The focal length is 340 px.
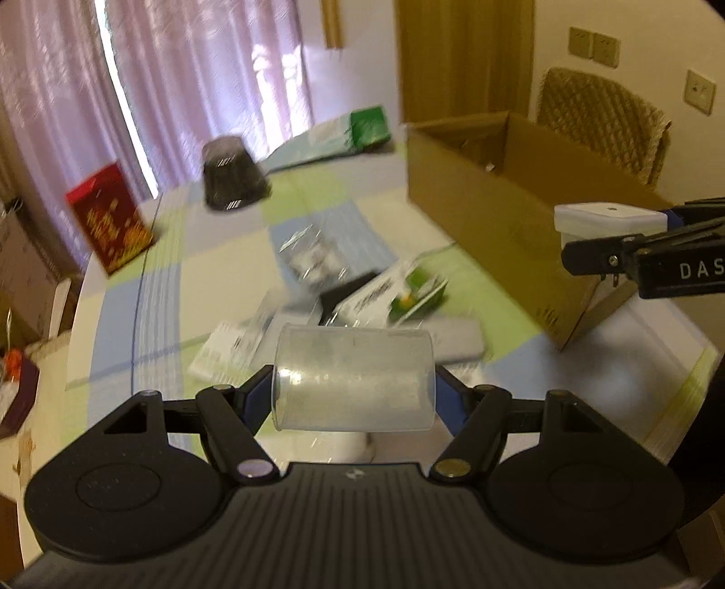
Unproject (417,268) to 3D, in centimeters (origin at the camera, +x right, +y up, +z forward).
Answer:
(6.7, 2.2, 36.3)

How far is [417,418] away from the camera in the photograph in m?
0.132

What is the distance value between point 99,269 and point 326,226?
0.418 m

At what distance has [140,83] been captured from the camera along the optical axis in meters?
1.009

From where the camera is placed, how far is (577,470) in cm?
5.1

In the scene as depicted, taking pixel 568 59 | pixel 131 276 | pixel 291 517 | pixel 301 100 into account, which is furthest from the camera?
pixel 301 100

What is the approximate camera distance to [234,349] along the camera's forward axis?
320 millimetres

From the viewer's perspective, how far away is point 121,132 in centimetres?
108.2

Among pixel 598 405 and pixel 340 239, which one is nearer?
pixel 598 405

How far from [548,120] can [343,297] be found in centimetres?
87.6

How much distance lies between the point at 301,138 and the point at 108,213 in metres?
0.428

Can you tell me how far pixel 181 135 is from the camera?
124.9 cm

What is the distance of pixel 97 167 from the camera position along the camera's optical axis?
1114 mm

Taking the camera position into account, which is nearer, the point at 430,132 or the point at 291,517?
the point at 291,517

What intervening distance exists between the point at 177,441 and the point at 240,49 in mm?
1470

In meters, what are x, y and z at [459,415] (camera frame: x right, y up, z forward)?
(0.036, -0.044, 0.107)

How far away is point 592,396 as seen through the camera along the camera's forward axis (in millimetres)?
263

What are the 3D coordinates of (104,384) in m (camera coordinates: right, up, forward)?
(-0.307, -0.117, 0.318)

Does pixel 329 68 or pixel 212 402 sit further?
pixel 329 68

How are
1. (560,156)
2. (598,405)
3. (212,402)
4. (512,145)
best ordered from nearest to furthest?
(212,402) < (598,405) < (560,156) < (512,145)

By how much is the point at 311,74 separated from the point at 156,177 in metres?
0.839

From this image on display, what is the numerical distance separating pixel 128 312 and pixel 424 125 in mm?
501

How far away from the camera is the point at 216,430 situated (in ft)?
0.239
